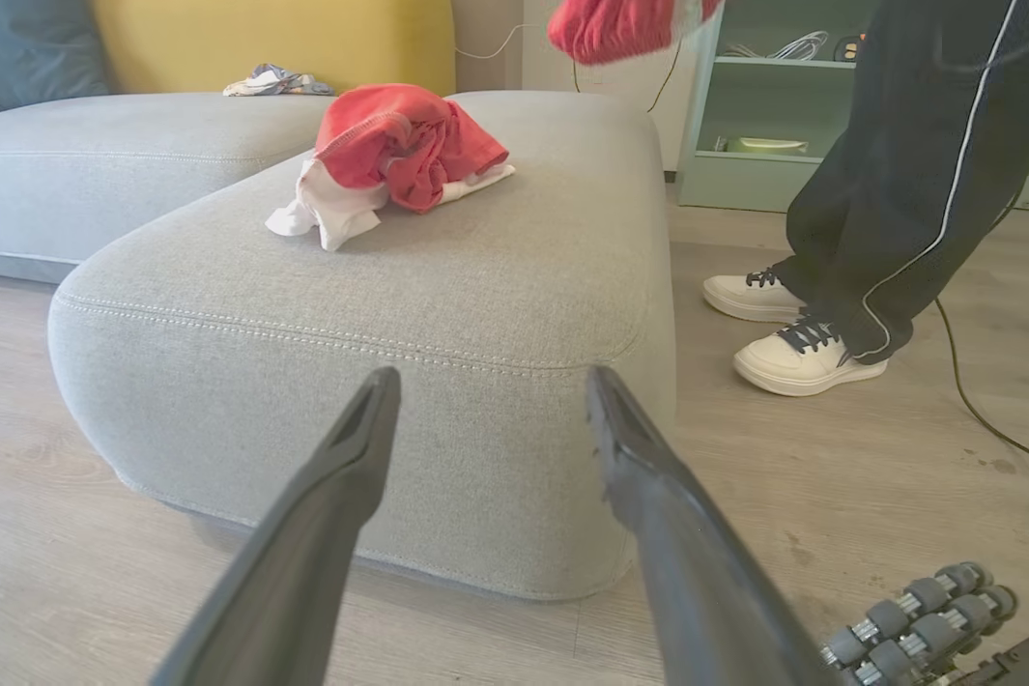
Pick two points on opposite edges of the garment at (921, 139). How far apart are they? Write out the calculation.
Physical span ≈ 23.1 cm
Edges: (853, 101), (1018, 193)
Span in the image = √((1018 − 853)² + (193 − 101)²) = 189 px
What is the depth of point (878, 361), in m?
0.797
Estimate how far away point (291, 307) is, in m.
0.349
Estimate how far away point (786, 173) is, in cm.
145.5
